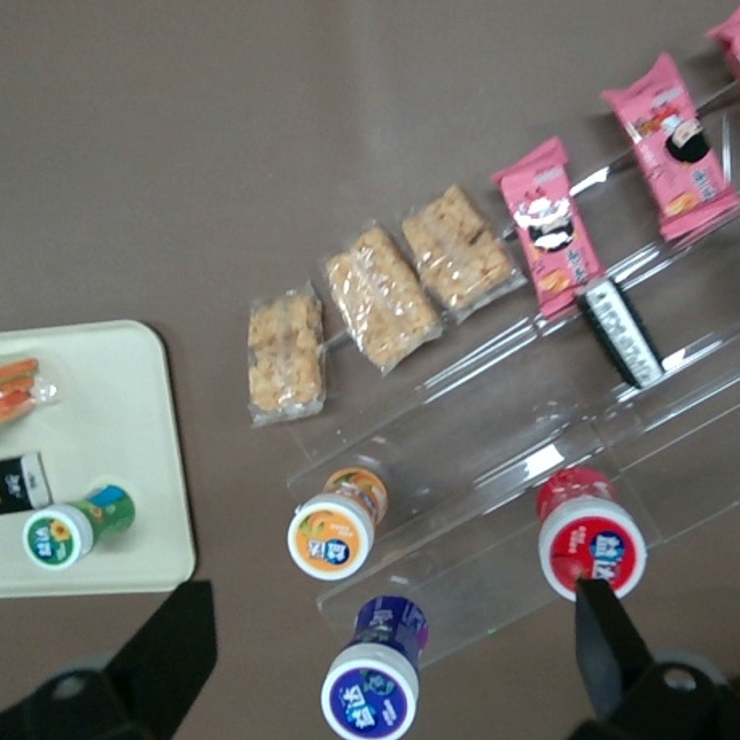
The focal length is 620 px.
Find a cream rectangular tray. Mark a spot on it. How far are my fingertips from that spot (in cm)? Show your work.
Where the fingertips would meet: at (401, 585), depth ≈ 15.5 cm
Cream rectangular tray: at (105, 428), depth ≈ 60.3 cm
Forward = object depth - fingertip depth = 60.3 - 15.5 = 44.8 cm
Right of the fingertips ≈ -31.8 cm
Down from the fingertips ≈ 0.2 cm
Straight-line distance = sqrt(forward^2 + right^2 + down^2) = sqrt(44.8^2 + (-31.8)^2 + 0.2^2) = 54.9 cm
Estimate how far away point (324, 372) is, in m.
0.535
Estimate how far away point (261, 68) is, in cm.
54.4
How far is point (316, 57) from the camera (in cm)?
53.8
